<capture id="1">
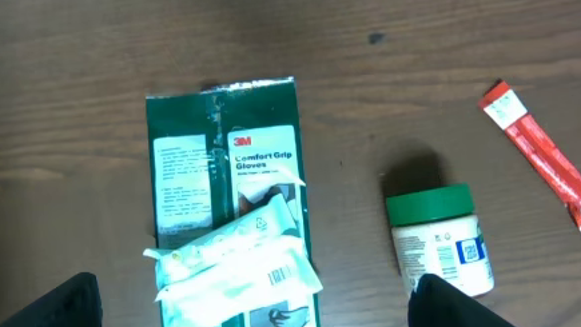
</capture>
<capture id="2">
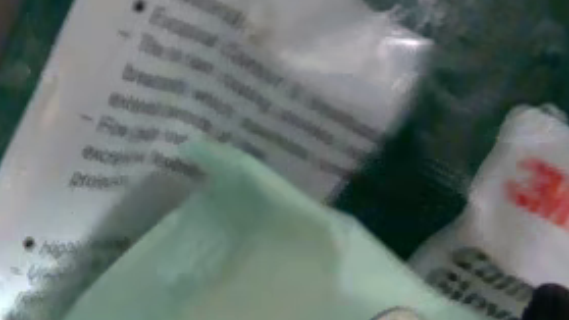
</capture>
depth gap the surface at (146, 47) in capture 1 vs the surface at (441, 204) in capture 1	6.2 cm
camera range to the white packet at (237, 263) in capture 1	35.1 cm
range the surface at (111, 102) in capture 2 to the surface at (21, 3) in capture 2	2.3 cm
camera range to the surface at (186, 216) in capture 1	37.6 cm
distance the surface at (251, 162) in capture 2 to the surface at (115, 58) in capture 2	2.1 cm
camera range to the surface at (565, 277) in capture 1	40.3 cm
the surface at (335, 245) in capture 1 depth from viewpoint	39.3 cm
